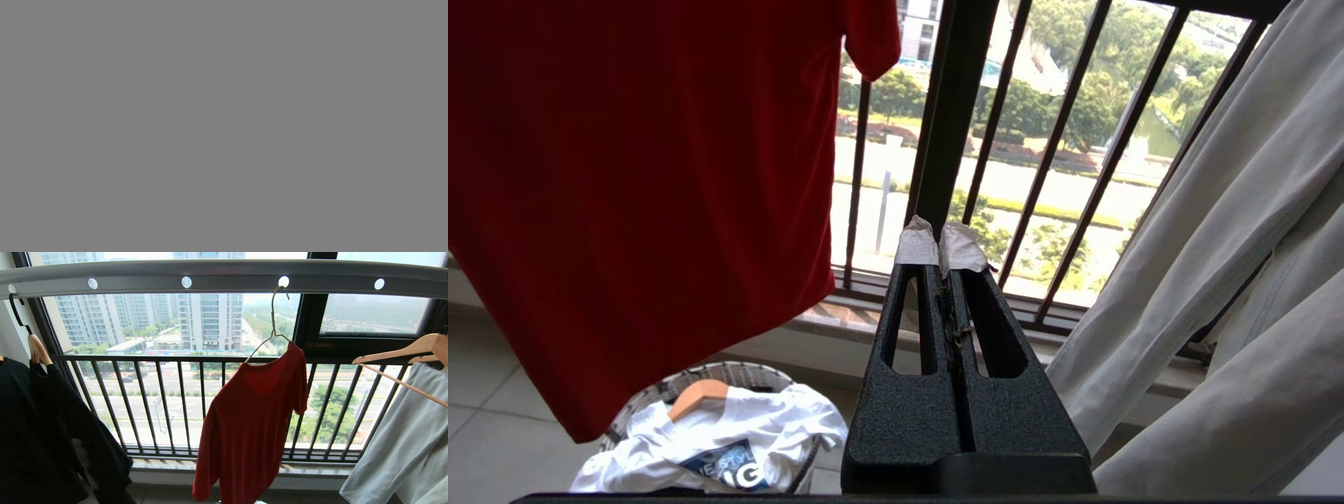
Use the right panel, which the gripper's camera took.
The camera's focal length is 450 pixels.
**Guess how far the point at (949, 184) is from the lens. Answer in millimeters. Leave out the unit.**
977

